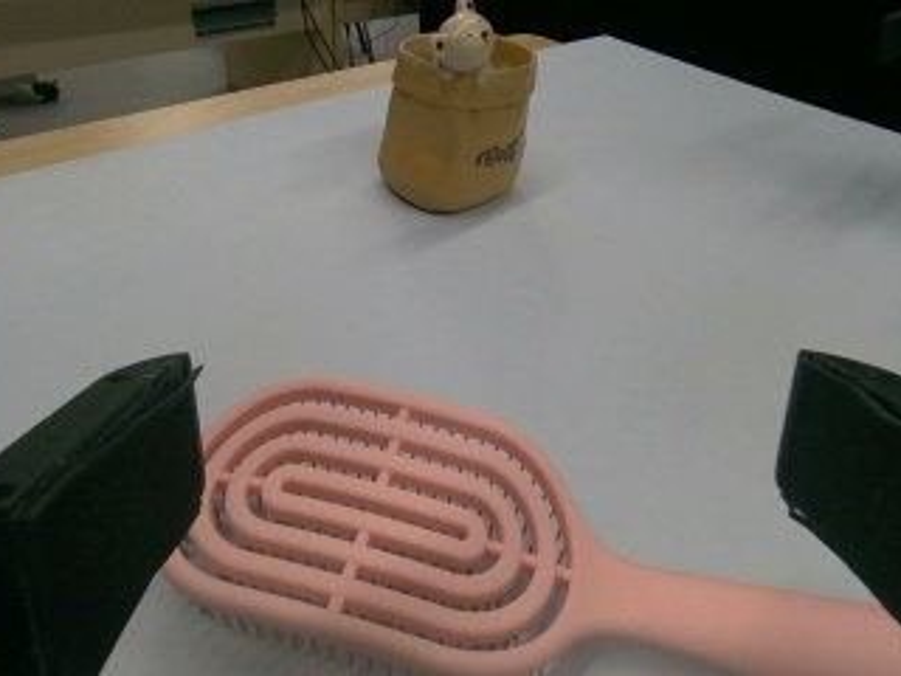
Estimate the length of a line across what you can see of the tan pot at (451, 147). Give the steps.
True size ≈ 7.6 cm
Edges: (388, 111), (524, 132)
Size in the image = √((524 − 388)² + (132 − 111)²) = 138 px
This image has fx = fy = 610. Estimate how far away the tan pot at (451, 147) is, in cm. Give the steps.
Distance from the camera = focal length × true size ÷ size in the image = 610 × 7.6 ÷ 138 = 33.6 cm
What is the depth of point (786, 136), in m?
0.48
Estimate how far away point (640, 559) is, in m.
0.19
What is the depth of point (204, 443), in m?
0.18
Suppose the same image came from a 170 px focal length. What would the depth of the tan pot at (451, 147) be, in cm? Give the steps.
Distance from the camera = focal length × true size ÷ size in the image = 170 × 7.6 ÷ 138 = 9.4 cm
